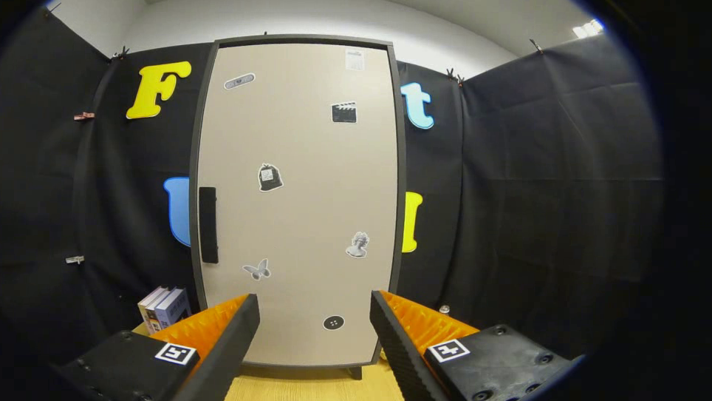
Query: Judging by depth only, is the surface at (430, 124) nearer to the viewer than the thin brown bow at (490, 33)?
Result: can't see any thin brown bow
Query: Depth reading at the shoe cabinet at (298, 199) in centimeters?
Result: 35.8 centimeters
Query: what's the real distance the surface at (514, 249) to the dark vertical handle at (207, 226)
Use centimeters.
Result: 104.1 centimeters
